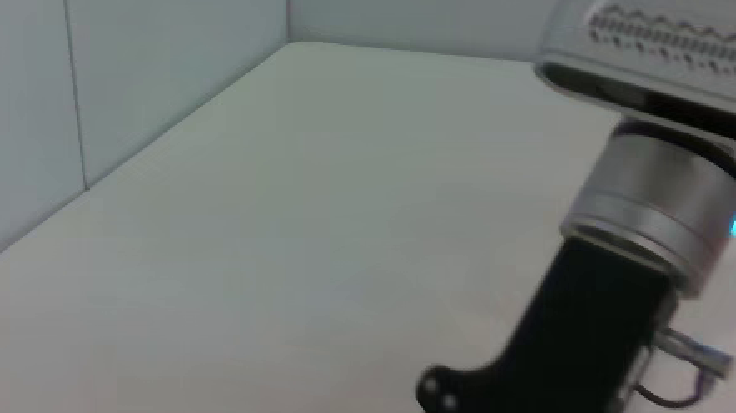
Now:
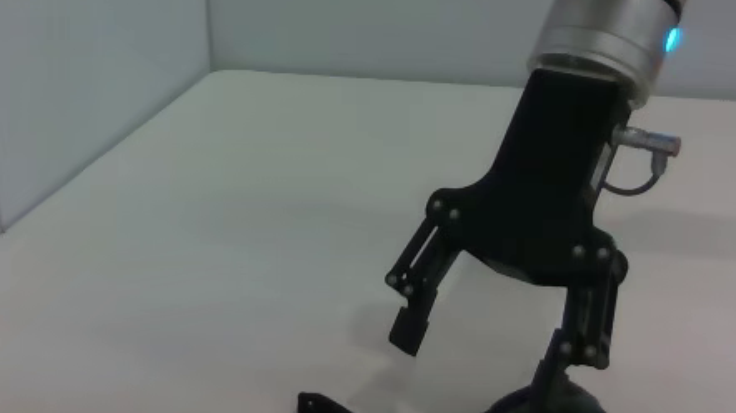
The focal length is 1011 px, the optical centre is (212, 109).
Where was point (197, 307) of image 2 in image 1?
[275, 268]
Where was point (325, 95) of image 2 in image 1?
[403, 69]
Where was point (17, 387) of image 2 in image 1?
[103, 334]
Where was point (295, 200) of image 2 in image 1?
[372, 170]
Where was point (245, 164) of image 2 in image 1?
[322, 132]
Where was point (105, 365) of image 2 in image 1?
[187, 318]
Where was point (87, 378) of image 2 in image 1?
[169, 329]
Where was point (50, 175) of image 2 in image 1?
[132, 136]
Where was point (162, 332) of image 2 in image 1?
[241, 289]
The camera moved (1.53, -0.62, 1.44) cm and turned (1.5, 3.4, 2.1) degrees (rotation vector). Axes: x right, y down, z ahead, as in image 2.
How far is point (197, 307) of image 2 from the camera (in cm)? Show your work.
Same point in image 1: (275, 268)
Lens distortion: small
With the camera's turn undone = (275, 268) rotated by (-1.5, -3.4, -2.1) degrees = (221, 294)
Shift in x = 221 - 197 = 24 px
Pixels from centre = 221 - 212 = 9 px
Depth = (focal length · move right - pixels from centre · move ahead) / shift = (1011 · 1.53 - 9 · 1.44) / 24 = (1546.83 - 12.96) / 24 = 1533.87 / 24 = 63.9 cm
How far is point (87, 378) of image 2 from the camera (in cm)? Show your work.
Same point in image 1: (169, 329)
Lens distortion: small
With the camera's turn undone = (169, 329) rotated by (-1.5, -3.4, -2.1) degrees = (117, 360)
Shift in x = 117 - 87 = 30 px
Pixels from centre = 117 - 212 = -95 px
Depth = (focal length · move right - pixels from centre · move ahead) / shift = (1011 · 1.53 - (-95) · 1.44) / 30 = (1546.83 - (-136.8)) / 30 = 1683.63 / 30 = 56.1 cm
